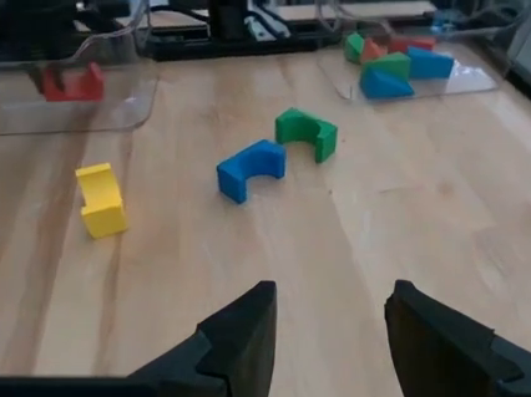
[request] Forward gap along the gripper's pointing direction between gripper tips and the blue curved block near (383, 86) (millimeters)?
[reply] 431 millimeters
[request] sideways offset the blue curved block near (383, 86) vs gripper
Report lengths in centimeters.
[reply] 9 centimeters right
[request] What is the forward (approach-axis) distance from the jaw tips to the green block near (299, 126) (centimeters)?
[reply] 34 centimeters
